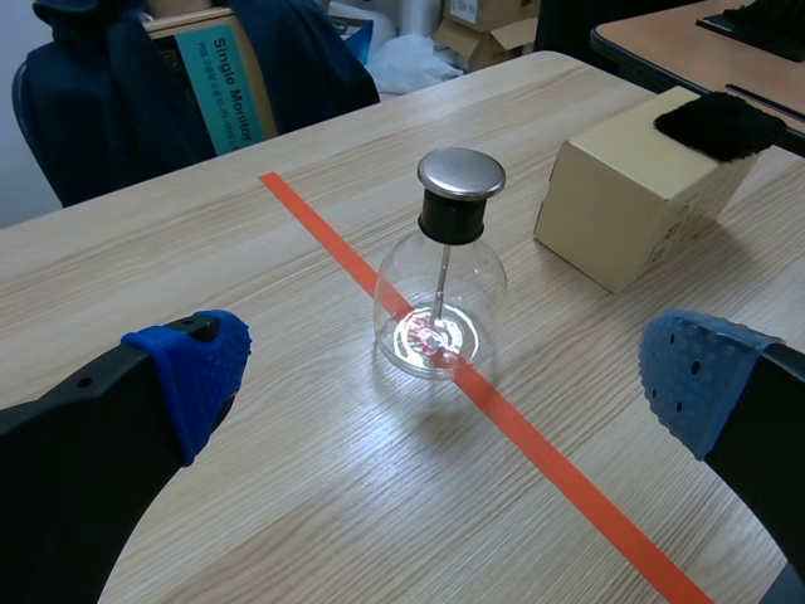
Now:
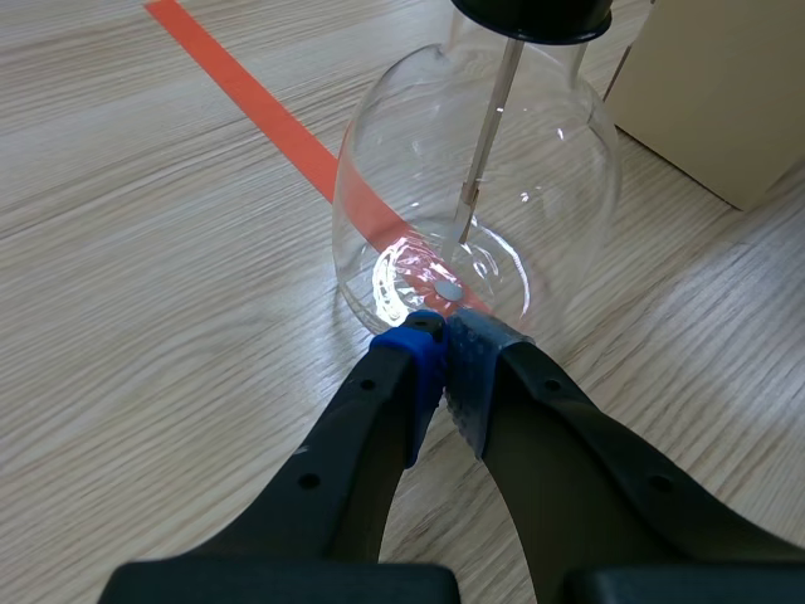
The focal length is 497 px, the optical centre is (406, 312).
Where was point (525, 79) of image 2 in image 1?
[451, 254]
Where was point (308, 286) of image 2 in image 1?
[360, 341]
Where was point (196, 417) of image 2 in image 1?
[307, 405]
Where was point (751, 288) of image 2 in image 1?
[613, 340]
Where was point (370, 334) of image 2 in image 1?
[393, 365]
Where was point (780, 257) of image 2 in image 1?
[634, 321]
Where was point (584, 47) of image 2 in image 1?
[474, 241]
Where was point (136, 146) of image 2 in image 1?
[263, 266]
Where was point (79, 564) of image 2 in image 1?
[259, 467]
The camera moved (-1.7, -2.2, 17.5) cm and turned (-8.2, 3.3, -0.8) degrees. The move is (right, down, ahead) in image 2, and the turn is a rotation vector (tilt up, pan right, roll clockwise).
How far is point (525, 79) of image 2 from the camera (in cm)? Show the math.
Same point in image 1: (451, 254)
Lens distortion: small
With the camera's turn undone = (451, 254) rotated by (8.2, -3.3, 0.8) degrees = (424, 181)
Disparity in y = 181 - 79 = 102 px
Pixels from centre = 181 - 312 = -131 px
Depth = (focal length * move down - pixels from centre * move ahead) / disparity = (497 * (-2.2) - (-131) * 17.5) / 102 = (-1093.4 - (-2292.5)) / 102 = 1199.1 / 102 = 11.8 cm
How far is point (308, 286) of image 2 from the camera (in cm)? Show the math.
Same point in image 1: (360, 341)
Lens distortion: small
With the camera's turn undone = (360, 341) rotated by (8.2, -3.3, 0.8) degrees = (331, 269)
Disparity in x = 331 - 308 = 23 px
Pixels from centre = 331 - 406 = -75 px
Depth = (focal length * move right - pixels from centre * move ahead) / disparity = (497 * (-1.7) - (-75) * 17.5) / 23 = (-844.9 - (-1312.5)) / 23 = 467.6 / 23 = 20.3 cm
